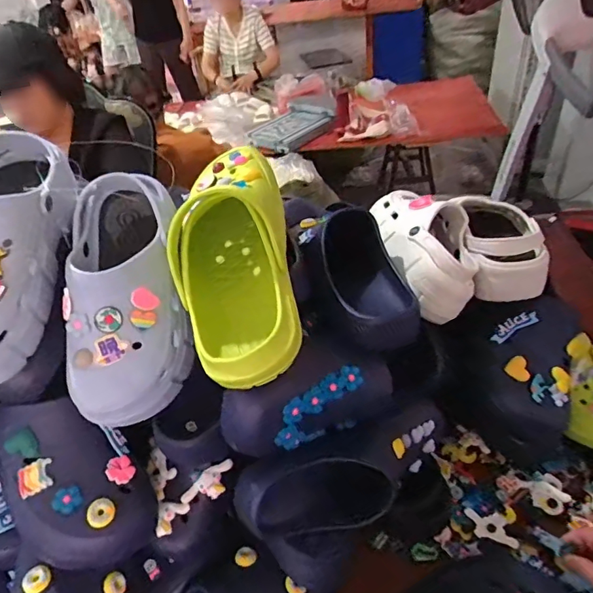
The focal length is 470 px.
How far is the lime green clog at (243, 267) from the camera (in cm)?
45.8
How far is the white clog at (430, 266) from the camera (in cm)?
65.2
